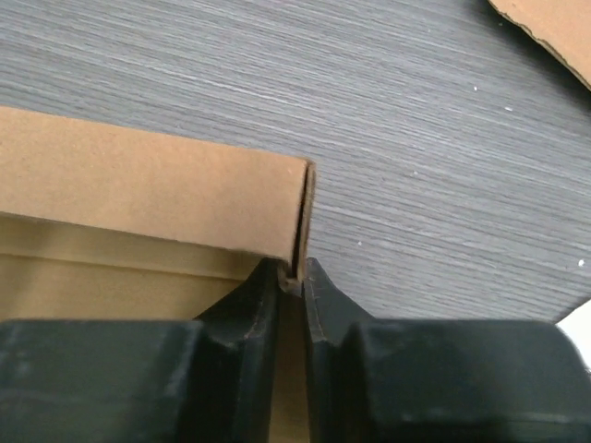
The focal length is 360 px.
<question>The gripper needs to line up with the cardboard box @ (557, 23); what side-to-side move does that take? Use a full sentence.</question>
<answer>The left/right displacement of the cardboard box @ (557, 23) relative to the tool tip is 16.0 centimeters to the right.</answer>
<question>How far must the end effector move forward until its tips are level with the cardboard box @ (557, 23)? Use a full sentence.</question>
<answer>The forward distance from the fingertips along the tool axis to the cardboard box @ (557, 23) is 15.1 centimeters.</answer>
